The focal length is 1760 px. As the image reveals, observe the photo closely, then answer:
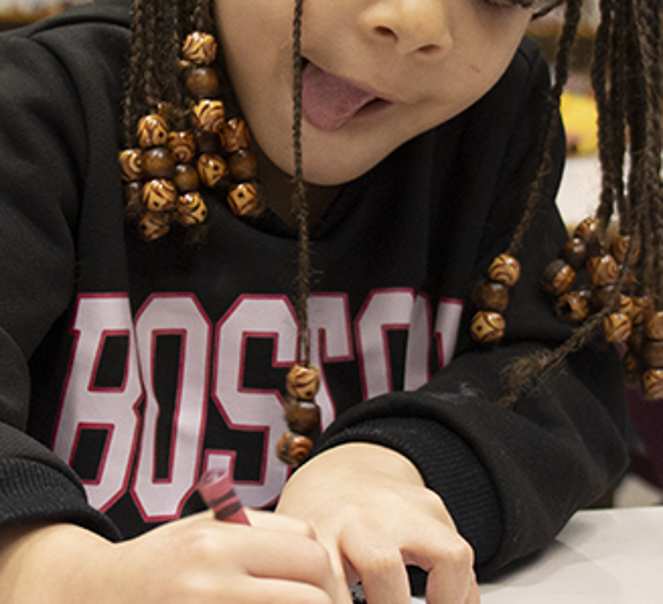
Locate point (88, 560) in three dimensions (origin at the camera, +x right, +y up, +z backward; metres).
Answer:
(-0.09, -0.09, -0.64)

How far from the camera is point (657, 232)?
3.20 ft

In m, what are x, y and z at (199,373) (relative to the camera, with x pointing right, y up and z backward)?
(-0.07, -0.04, -0.95)

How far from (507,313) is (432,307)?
7 cm

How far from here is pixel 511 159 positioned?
105 centimetres

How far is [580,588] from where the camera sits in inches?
31.1

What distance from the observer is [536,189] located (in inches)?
40.1

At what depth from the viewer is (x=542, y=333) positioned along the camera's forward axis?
3.18 ft

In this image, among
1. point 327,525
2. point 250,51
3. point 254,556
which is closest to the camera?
point 254,556

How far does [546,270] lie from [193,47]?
0.24 m

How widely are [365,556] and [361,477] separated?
91 millimetres

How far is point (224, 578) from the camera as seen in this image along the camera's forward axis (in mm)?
607

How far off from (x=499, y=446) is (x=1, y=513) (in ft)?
0.88

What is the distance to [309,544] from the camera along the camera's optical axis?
63 cm

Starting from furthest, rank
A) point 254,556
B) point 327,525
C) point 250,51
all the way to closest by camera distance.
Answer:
point 250,51 → point 327,525 → point 254,556

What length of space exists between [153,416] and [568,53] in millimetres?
320

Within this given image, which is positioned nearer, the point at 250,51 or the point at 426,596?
the point at 426,596

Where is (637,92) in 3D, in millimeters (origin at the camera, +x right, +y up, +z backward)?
(167, 115, -965)

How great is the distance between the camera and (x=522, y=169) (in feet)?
3.44

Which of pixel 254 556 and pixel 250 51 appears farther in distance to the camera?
pixel 250 51

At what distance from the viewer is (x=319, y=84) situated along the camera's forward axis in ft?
2.83

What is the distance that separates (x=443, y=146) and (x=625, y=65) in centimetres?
12

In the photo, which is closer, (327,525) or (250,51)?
(327,525)
